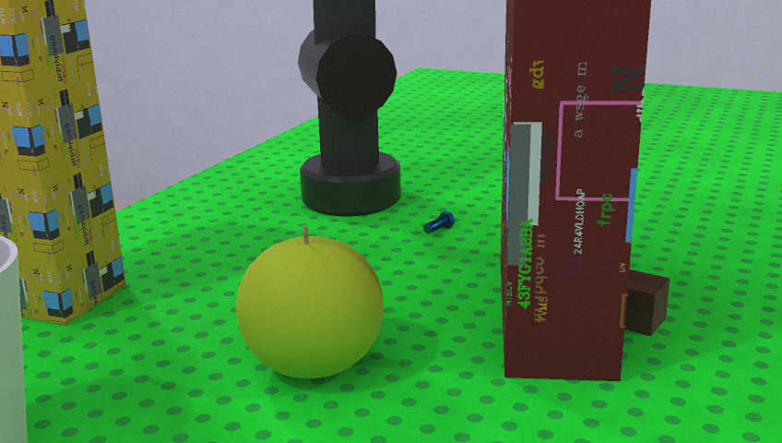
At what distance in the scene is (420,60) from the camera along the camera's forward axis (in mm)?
2921

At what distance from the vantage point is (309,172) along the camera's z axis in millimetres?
734

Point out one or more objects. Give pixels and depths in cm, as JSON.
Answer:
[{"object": "bolt", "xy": [440, 222], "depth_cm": 68.9}]

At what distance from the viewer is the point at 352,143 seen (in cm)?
72.3

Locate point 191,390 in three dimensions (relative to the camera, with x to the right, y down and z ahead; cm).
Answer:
(-11.1, 9.4, 48.2)

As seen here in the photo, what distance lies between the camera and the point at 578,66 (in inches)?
16.54

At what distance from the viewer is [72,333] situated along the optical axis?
548mm

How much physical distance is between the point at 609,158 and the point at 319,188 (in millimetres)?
336

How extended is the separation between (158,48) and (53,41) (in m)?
2.640

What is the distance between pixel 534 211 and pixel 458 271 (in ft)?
0.586

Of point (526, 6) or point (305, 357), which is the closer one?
point (526, 6)

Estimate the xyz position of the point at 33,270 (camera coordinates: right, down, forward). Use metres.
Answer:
(-0.226, 0.031, 0.551)

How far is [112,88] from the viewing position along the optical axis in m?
3.120

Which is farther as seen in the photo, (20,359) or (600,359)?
(600,359)

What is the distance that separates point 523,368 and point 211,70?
2721 millimetres

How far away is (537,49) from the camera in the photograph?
1.375 ft

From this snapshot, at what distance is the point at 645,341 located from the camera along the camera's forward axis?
0.521 metres
